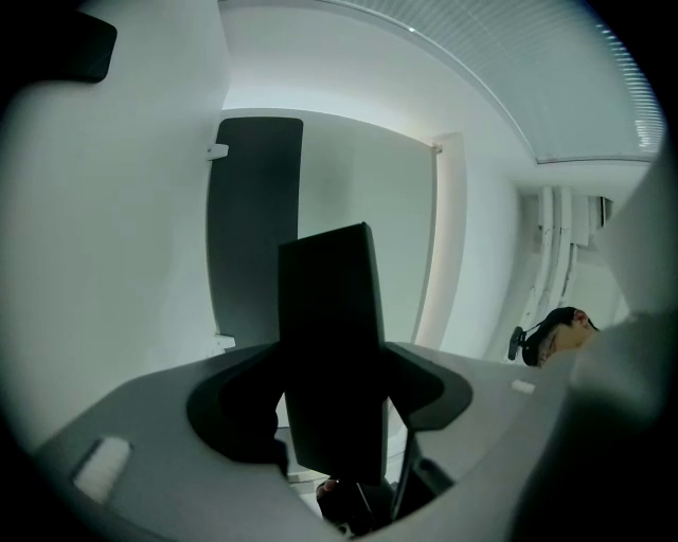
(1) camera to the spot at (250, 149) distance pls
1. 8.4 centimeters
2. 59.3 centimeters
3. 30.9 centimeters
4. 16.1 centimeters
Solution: 3. 30.9 centimeters
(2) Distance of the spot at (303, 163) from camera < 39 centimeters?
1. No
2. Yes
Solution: 1. No
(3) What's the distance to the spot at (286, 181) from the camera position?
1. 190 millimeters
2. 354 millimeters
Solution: 2. 354 millimeters
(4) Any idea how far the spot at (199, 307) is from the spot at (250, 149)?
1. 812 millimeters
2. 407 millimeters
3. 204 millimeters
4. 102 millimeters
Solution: 2. 407 millimeters
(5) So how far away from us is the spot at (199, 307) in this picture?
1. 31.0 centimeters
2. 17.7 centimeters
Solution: 1. 31.0 centimeters
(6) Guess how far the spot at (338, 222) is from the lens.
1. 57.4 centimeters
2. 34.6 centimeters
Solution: 1. 57.4 centimeters
